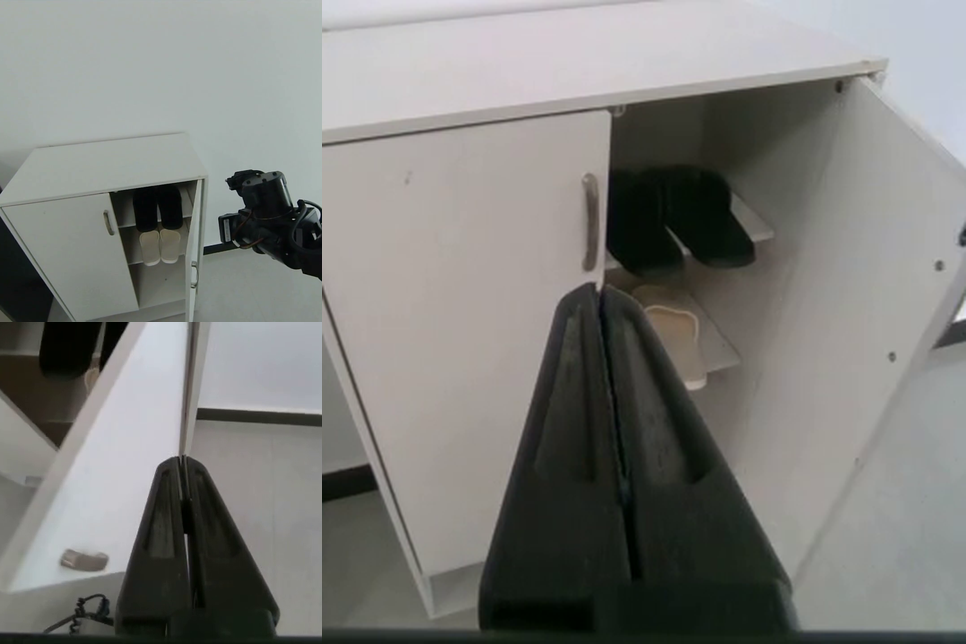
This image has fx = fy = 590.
please estimate depth for the spot at column 503, row 131 410 mm, roughly.
Which has the larger distance to the camera, the cabinet at column 444, row 269 or the spot at column 948, row 363? The spot at column 948, row 363, it's more distant.
Depth reading at the spot at column 337, row 421? 843 mm.
